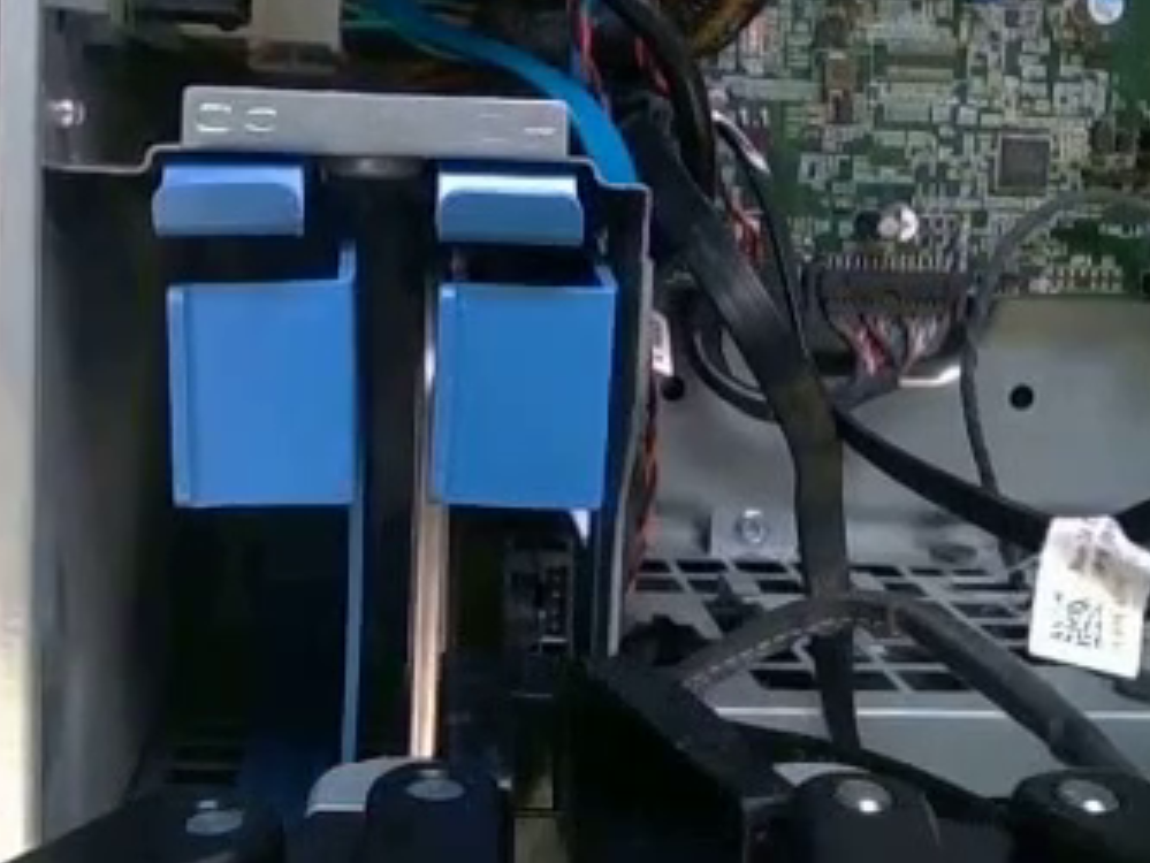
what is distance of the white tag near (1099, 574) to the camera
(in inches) 6.1
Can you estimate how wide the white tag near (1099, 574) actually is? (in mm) 11
